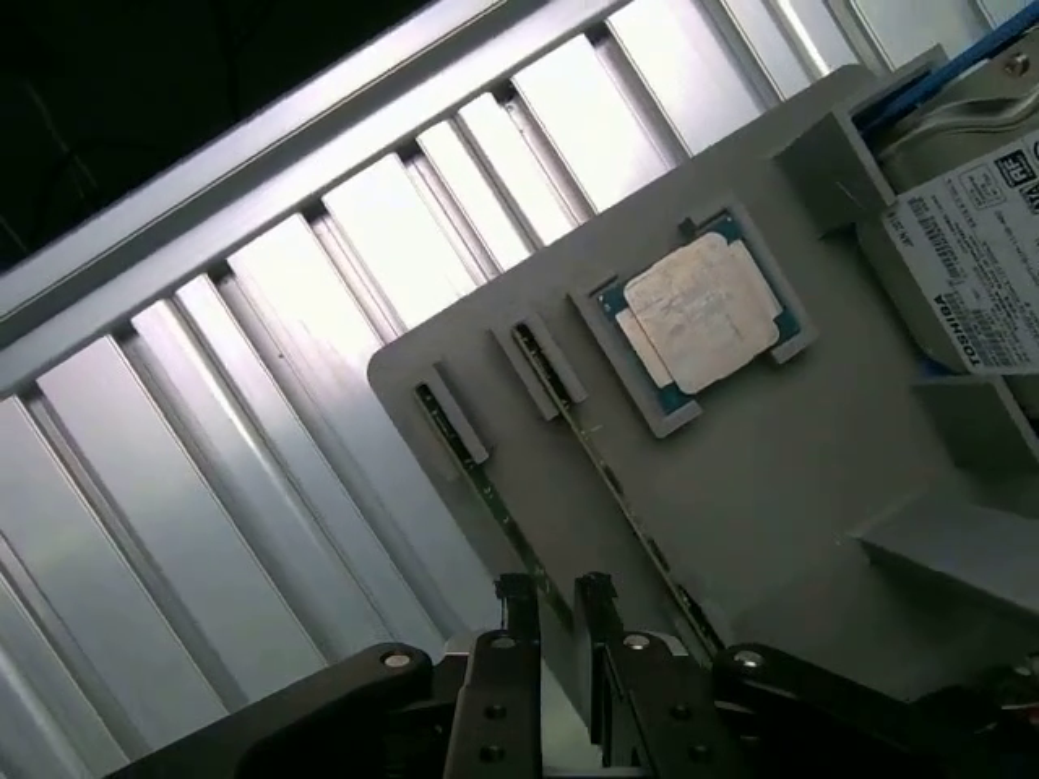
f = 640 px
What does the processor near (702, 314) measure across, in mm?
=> approx. 52 millimeters
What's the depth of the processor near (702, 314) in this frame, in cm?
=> approx. 20.6 centimeters
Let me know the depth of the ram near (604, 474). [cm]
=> approx. 21.4 centimeters
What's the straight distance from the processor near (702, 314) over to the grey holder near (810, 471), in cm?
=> approx. 7.0 centimeters
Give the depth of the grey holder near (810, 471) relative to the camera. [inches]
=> approx. 8.7 inches
